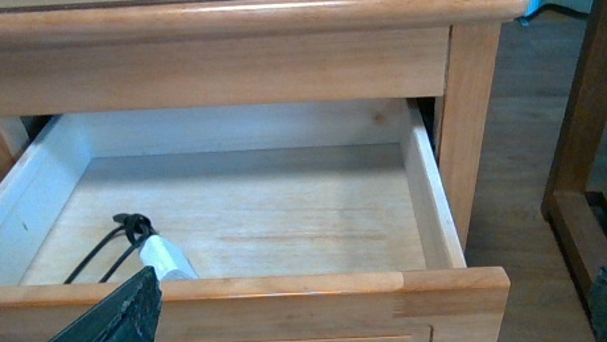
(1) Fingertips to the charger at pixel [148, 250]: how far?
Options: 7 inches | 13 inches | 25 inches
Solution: 13 inches
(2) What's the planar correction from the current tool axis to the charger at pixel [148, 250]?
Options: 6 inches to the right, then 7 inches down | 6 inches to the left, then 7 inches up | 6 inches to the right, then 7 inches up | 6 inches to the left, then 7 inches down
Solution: 6 inches to the left, then 7 inches down
